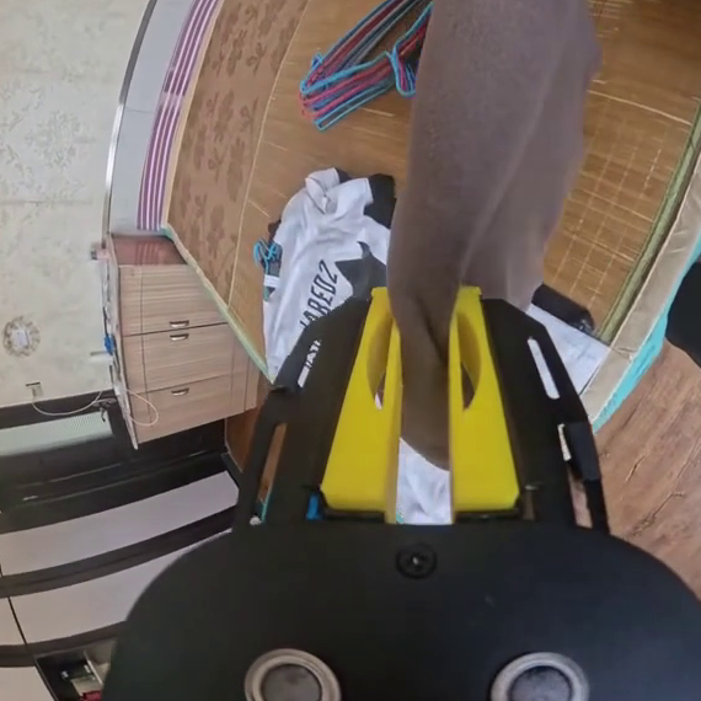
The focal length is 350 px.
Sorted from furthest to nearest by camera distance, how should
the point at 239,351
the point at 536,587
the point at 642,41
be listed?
the point at 239,351 → the point at 642,41 → the point at 536,587

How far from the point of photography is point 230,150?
1.064m

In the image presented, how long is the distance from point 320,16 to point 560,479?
105.5 centimetres

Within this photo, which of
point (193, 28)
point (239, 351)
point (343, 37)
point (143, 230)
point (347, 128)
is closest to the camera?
point (343, 37)

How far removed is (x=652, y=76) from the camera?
21.7 centimetres

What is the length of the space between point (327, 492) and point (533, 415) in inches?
1.90

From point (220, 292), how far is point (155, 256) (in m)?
0.650

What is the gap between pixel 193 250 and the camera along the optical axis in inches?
56.71

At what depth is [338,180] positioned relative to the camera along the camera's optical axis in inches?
23.76

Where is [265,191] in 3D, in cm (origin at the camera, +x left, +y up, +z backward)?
(25.6, 43.0, -90.7)

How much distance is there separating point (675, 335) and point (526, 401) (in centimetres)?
43.2

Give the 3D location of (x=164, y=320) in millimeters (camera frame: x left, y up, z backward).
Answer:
(957, 118, -1682)

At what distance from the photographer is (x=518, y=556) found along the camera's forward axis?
0.048 m

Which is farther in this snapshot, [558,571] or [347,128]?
[347,128]

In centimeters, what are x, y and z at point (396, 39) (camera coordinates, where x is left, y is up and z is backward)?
(-5.6, 58.1, -48.6)

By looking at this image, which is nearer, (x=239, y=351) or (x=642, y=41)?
(x=642, y=41)

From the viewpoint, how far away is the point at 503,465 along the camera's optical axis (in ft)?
0.221

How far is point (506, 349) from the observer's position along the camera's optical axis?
88 mm

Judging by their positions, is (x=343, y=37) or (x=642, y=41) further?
(x=343, y=37)

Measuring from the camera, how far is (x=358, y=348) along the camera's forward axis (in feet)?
0.320

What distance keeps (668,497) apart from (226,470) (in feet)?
10.573

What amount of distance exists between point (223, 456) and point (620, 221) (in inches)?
135.92

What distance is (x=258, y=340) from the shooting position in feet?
3.472
